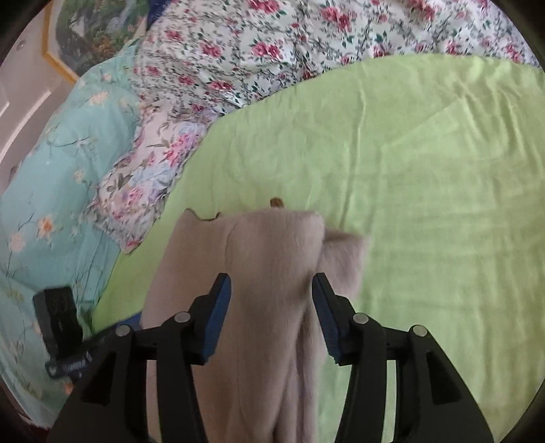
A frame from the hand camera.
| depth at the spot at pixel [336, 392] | 10.3 cm. |
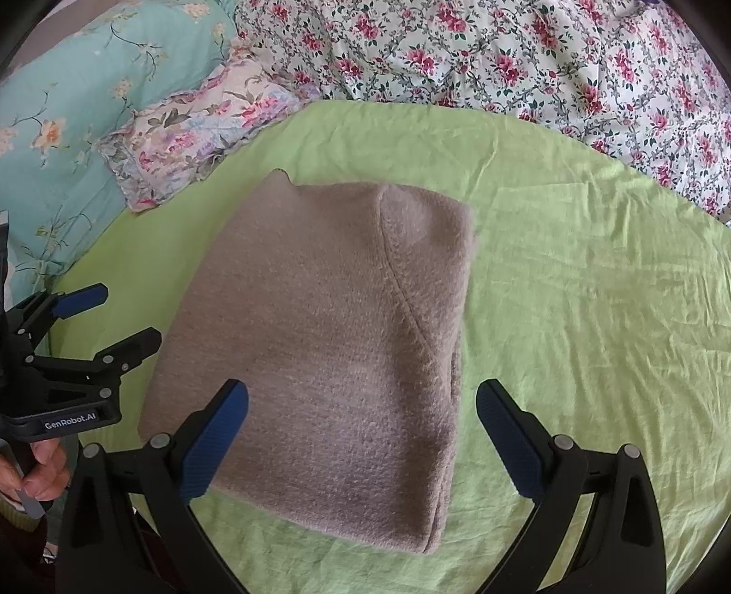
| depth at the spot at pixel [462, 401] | 18.6 cm. |
